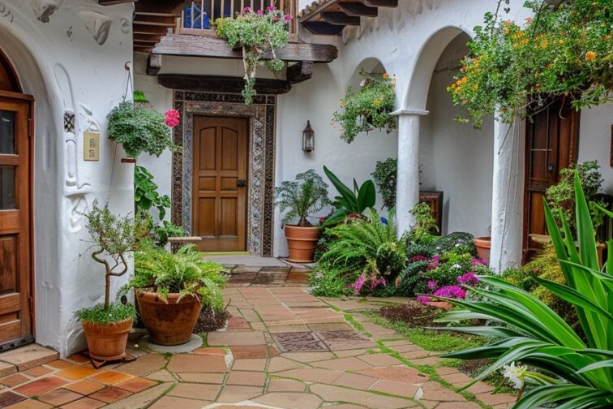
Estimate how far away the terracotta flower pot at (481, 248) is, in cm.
671.5
